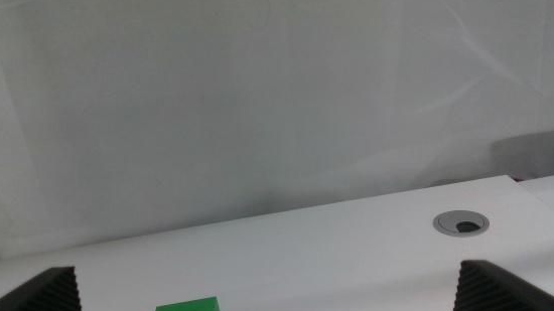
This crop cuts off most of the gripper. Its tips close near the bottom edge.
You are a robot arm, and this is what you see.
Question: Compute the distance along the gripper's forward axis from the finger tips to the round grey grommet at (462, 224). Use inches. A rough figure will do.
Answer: ~14 inches

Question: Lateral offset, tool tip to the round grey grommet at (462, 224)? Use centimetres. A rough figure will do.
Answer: Right: 22 centimetres

